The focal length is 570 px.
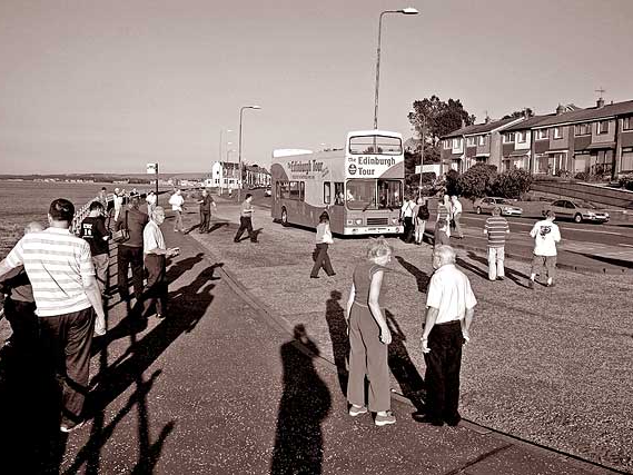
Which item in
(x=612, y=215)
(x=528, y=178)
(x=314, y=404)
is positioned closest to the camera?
(x=314, y=404)

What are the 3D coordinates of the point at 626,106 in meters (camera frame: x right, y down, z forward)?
(28.23, -11.94, 51.76)

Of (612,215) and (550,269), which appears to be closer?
(550,269)

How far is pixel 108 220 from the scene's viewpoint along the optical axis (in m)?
24.0

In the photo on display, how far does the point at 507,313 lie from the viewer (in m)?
10.1

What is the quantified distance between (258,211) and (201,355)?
34.4 meters

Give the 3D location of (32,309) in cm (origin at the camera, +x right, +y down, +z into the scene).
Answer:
(-334, 85, 683)

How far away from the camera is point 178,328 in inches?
348

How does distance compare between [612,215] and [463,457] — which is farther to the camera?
[612,215]

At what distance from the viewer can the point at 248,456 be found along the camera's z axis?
4689 mm

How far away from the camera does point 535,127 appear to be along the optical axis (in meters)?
59.3

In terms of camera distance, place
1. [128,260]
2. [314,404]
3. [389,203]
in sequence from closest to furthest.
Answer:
[314,404]
[128,260]
[389,203]

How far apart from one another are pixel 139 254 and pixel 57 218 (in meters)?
5.13

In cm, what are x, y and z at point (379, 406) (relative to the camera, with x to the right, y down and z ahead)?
(59, 156, 529)

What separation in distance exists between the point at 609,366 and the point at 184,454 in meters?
5.39

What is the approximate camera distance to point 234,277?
533 inches

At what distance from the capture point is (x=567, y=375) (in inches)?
268

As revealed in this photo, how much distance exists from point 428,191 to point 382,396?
5951 cm

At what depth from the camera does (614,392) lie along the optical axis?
20.5ft

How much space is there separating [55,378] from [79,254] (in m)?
2.30

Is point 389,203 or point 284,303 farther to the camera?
point 389,203

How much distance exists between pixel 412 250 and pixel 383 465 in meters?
14.8

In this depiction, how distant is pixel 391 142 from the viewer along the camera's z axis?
21.8m
